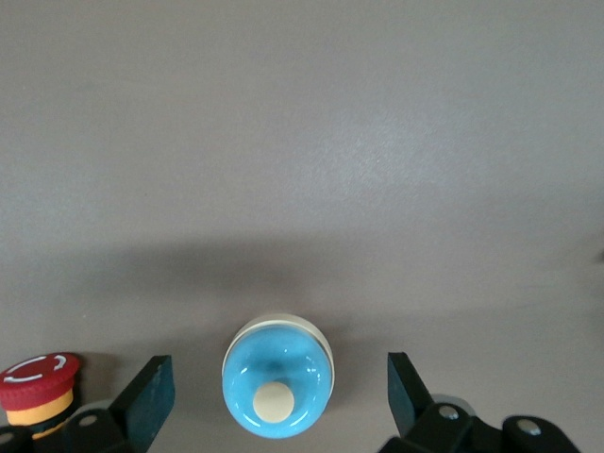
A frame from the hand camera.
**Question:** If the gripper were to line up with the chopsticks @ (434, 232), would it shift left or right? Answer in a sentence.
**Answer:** No chopsticks in view, so I can't say.

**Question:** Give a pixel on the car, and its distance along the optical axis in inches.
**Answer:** This photo doesn't show any car.

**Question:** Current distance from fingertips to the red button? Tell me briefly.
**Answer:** Around 5 inches to the red button.

